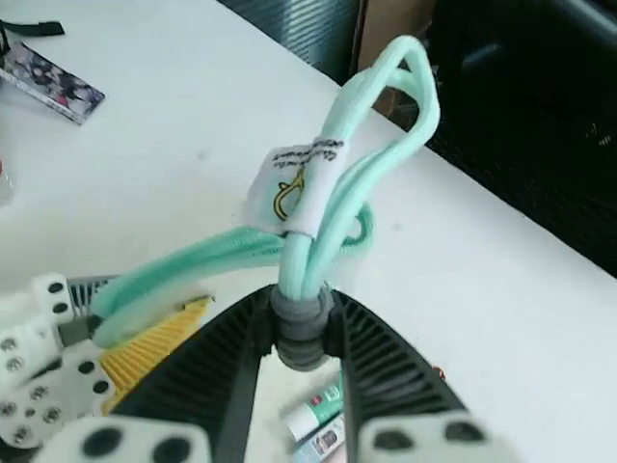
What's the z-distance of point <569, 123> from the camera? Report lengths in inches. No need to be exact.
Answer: Around 21 in
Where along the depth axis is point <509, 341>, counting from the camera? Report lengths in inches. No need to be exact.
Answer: Around 16 in
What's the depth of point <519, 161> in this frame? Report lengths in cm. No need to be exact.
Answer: Around 62 cm
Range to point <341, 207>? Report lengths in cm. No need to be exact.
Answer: Around 13 cm
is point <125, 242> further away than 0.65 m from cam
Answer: Nope
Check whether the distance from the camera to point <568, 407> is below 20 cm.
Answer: Nope
